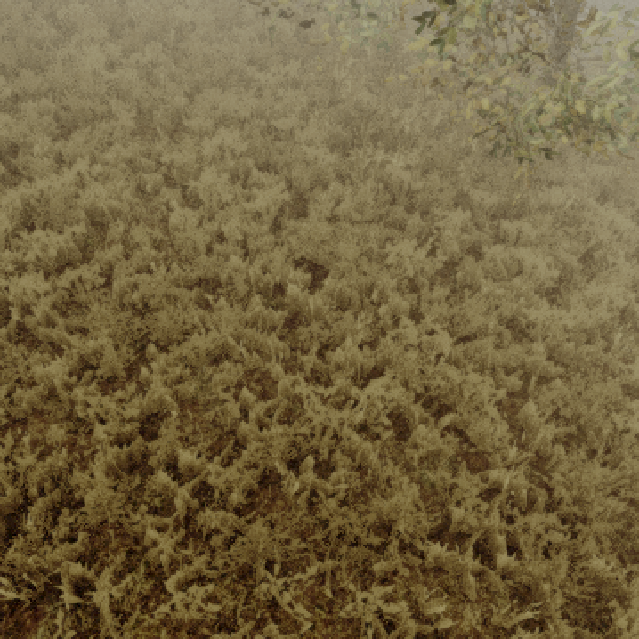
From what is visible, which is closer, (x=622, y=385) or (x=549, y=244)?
(x=622, y=385)

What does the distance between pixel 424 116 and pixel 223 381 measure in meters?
5.88

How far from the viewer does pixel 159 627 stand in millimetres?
4809

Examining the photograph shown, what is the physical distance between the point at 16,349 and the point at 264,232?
3030mm

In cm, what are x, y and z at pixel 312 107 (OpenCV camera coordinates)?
(-11, -357, 912)

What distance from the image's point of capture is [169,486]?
5.34m

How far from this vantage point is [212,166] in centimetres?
745

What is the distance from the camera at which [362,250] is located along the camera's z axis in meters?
7.59

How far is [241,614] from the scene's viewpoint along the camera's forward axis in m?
4.90

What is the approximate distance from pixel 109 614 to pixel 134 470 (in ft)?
4.10

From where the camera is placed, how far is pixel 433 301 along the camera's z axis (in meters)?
6.91

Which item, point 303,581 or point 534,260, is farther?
point 534,260

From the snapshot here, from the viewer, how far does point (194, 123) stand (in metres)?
8.45

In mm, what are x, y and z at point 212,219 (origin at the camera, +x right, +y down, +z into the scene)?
(-1321, -1290, 7096)

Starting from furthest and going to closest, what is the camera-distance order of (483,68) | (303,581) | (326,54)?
(326,54), (483,68), (303,581)

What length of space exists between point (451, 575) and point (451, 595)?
0.47ft

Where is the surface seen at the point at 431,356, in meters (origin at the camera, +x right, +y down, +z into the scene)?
(1.19, 0.35, 6.00)

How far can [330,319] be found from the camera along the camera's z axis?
6.37m

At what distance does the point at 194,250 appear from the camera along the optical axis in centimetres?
735

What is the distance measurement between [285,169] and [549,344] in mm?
4172

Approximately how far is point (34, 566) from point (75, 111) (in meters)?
6.24

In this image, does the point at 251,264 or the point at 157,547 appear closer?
the point at 157,547

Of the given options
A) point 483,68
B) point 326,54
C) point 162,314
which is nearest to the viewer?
point 162,314
